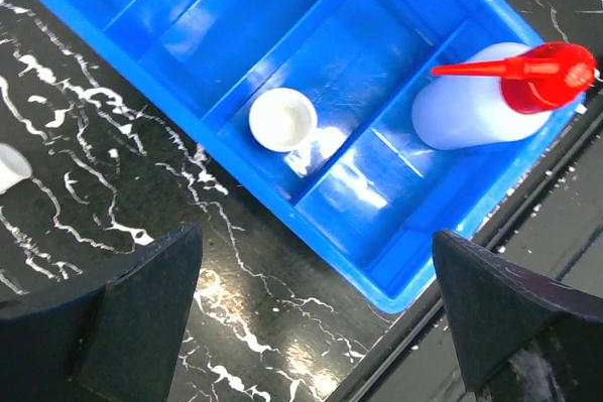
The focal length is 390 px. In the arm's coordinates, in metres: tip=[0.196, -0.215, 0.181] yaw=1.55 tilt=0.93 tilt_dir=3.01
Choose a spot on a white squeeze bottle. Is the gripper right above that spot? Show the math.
White squeeze bottle: at (496, 98)
Going straight down, the gripper lands at: (298, 224)
Offset right in the picture: about 0.107 m
Offset up in the picture: about 0.073 m
Picture right, in the arm's axes = (cos(yaw), sin(yaw)) = (cos(1.55), sin(1.55)) = (0.021, 1.000)
Picture up, in the arm's axes = (-sin(yaw), cos(yaw)) = (-1.000, 0.021)
Move = offset right * picture right + offset up * picture up = 0.107 * (0.021, 1.000) + 0.073 * (-1.000, 0.021) = (-0.071, 0.109) m
Goal = tip + move = (0.196, -0.215) + (-0.071, 0.109) = (0.125, -0.106) m
Length of the move = sqrt((-0.071)^2 + 0.109^2) = 0.130 m
Lined up (within 0.02 m)? 0.130 >= 0.02, so no
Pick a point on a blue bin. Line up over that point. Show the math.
Blue bin: at (209, 24)
Going straight down, the gripper lands at: (298, 224)
Offset right in the picture: about -0.066 m
Offset up in the picture: about 0.155 m
Picture right, in the arm's axes = (cos(yaw), sin(yaw)) = (cos(1.55), sin(1.55)) = (0.021, 1.000)
Picture up, in the arm's axes = (-sin(yaw), cos(yaw)) = (-1.000, 0.021)
Move = offset right * picture right + offset up * picture up = -0.066 * (0.021, 1.000) + 0.155 * (-1.000, 0.021) = (-0.156, -0.063) m
Goal = tip + move = (0.196, -0.215) + (-0.156, -0.063) = (0.040, -0.278) m
Length of the move = sqrt((-0.156)^2 + (-0.063)^2) = 0.168 m
Lined up to begin with (within 0.02 m)? 0.168 >= 0.02, so no
